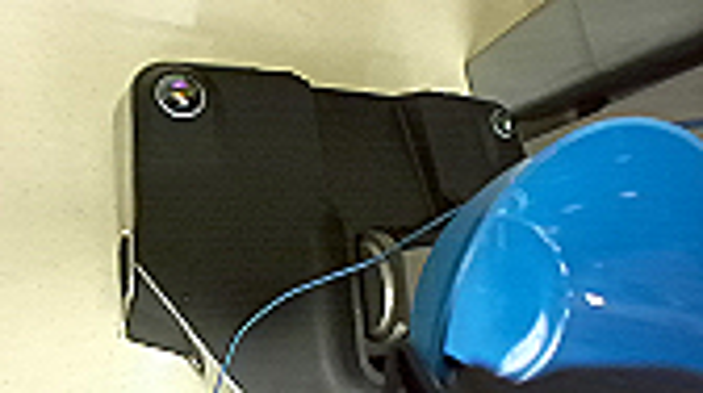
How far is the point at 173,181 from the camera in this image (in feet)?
1.43

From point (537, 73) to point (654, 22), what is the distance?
0.754 feet

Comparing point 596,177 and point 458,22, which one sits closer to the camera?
point 596,177

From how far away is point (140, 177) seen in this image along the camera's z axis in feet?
1.39

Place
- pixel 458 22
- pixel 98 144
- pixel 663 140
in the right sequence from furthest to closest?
pixel 458 22 → pixel 98 144 → pixel 663 140

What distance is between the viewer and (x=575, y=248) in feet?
0.63

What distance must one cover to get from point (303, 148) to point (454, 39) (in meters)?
0.78

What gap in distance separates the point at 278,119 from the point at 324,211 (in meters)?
0.14

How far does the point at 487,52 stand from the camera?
102.0 cm

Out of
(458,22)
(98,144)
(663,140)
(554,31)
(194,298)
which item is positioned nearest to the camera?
(663,140)

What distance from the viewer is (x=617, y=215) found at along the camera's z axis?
0.18 m

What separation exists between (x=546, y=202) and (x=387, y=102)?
515 mm

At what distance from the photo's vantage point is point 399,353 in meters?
0.12

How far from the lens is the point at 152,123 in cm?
44.2

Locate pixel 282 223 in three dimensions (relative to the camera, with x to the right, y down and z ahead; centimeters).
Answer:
(-8.3, 3.3, 45.6)

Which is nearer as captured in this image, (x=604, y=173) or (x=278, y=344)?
(x=604, y=173)

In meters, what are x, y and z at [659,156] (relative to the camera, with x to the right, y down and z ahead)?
(0.128, -0.017, 0.158)

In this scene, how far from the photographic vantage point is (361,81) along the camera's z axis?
0.95 meters

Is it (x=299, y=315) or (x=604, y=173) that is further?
(x=299, y=315)

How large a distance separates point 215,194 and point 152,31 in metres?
0.52

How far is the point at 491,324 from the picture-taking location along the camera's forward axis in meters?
0.18

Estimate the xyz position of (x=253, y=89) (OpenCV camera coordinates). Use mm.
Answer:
(-131, -142, 504)

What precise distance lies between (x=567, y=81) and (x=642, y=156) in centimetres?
82.6
